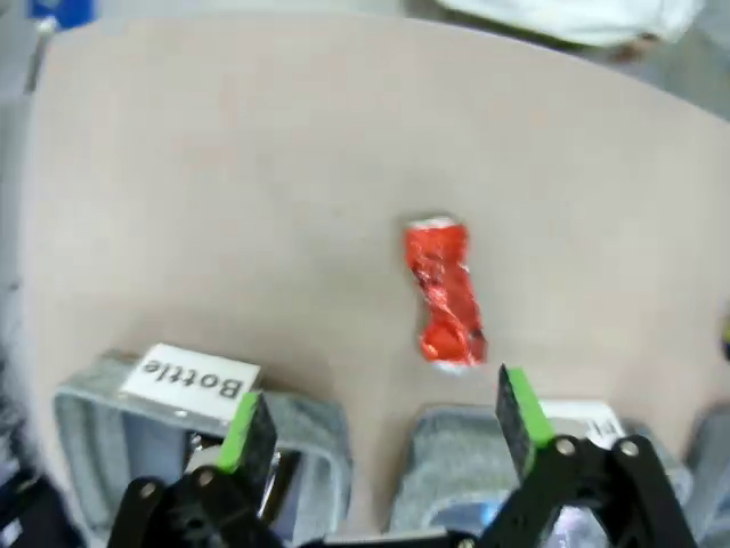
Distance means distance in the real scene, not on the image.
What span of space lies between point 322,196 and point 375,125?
7.8 cm

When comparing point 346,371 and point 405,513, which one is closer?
point 405,513

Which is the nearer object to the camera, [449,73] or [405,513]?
[405,513]

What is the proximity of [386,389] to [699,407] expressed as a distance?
39.8 cm

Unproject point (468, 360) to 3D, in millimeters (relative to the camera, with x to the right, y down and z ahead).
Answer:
(82, 64, 320)

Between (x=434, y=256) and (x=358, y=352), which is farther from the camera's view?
(x=358, y=352)

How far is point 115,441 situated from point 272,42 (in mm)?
446

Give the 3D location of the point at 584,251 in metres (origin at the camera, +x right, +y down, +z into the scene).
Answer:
(0.207, -0.027, 0.355)

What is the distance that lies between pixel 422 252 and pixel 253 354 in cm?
18.3

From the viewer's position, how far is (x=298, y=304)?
1.196 feet

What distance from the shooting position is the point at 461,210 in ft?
1.153

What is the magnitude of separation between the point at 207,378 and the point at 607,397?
0.397 metres

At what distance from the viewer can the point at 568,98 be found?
33.6cm

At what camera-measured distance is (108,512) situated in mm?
368

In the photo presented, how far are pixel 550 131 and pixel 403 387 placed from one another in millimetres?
275

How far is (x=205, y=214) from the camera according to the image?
0.354m

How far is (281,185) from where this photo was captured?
1.147 feet

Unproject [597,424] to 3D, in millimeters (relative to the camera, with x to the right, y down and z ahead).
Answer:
(225, 140, 342)

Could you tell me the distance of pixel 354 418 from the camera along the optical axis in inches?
14.94

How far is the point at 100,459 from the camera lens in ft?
1.214

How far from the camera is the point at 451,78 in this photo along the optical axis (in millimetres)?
336
